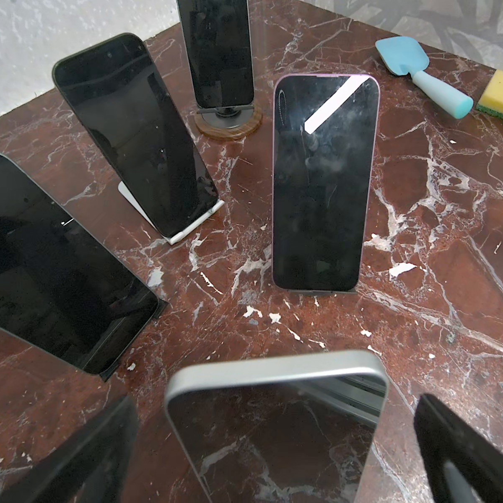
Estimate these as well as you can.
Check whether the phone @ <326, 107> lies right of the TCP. Yes
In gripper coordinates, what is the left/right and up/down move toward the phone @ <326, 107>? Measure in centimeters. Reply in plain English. The alignment correction needed for the phone @ <326, 107> in the gripper's own frame is 3.6 centimeters to the right and 8.3 centimeters up.
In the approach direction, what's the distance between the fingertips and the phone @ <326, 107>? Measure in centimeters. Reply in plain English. The along-axis distance from the fingertips to the phone @ <326, 107> works out to 14.9 centimeters.
